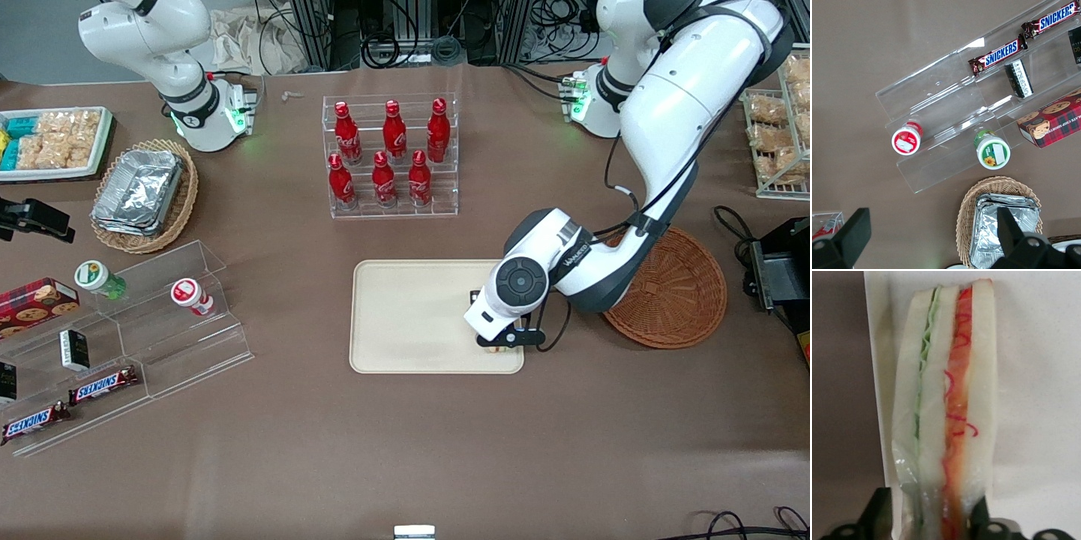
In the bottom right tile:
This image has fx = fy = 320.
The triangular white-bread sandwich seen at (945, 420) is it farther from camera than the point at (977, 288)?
no
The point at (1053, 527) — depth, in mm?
251 millimeters
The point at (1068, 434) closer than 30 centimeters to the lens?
yes
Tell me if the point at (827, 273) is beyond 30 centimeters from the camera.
no
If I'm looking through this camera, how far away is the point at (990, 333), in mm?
168 millimeters
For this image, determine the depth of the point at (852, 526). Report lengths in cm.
12 centimeters
